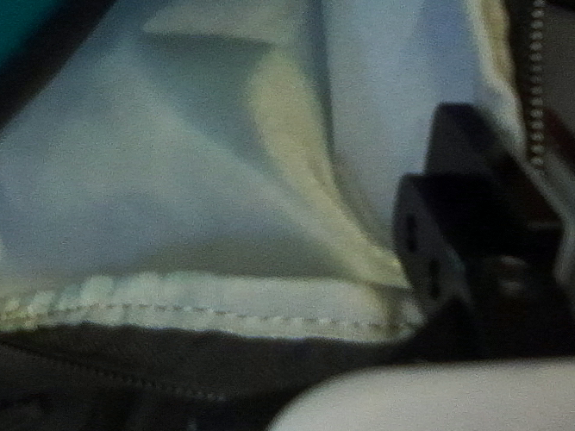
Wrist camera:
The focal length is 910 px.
Which sits further from the lens, the point at 383,4 or the point at 453,205?
[A] the point at 453,205 [B] the point at 383,4
B
Which sits further from the lens, the point at 284,110 or the point at 437,294?
[A] the point at 284,110 [B] the point at 437,294
A
What depth would a depth sensor at the camera report for the point at 478,252?
[A] 73 millimetres [B] 233 millimetres [C] 130 millimetres
C
How far is the point at 451,217 away from the point at 478,252 (mm)? Roughly is fine.
11 millimetres
Give the 3D distance separating the point at 383,4 and the point at 437,294.
[A] 209 millimetres [B] 117 millimetres [C] 37 millimetres [D] 66 millimetres
D
What's the as-the-crow-flies distance from the point at 284,110 to the point at 438,228?
[A] 35 millimetres [B] 67 millimetres
B
What depth would a depth sensor at the camera report for the point at 451,217?
[A] 234 millimetres [B] 140 millimetres
B
